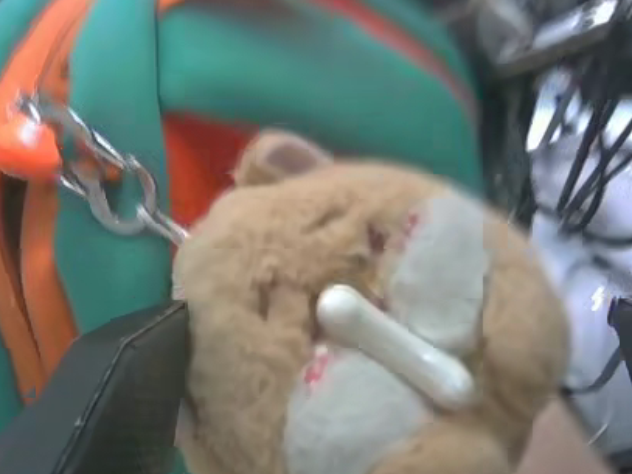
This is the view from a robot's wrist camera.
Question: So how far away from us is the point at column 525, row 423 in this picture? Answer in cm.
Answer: 9.5 cm

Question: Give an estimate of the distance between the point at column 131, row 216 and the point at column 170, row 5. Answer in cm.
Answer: 4.4 cm

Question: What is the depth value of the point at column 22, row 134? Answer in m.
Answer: 0.108 m

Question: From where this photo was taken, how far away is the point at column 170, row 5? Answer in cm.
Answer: 12.3 cm

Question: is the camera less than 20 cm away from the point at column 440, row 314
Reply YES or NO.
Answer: YES

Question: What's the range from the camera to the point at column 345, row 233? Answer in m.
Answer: 0.098 m

